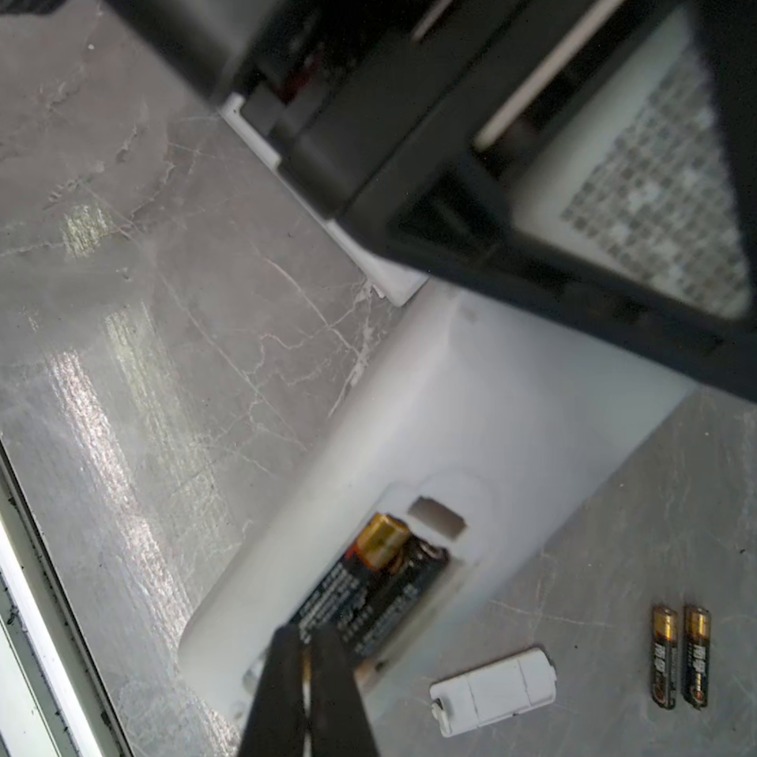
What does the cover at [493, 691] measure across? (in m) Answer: 0.027 m
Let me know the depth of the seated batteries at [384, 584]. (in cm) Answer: 10.9 cm
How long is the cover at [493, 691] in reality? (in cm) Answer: 6.4 cm
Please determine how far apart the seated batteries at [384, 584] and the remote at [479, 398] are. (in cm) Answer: 4.2 cm
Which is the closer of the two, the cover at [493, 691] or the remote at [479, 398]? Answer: the remote
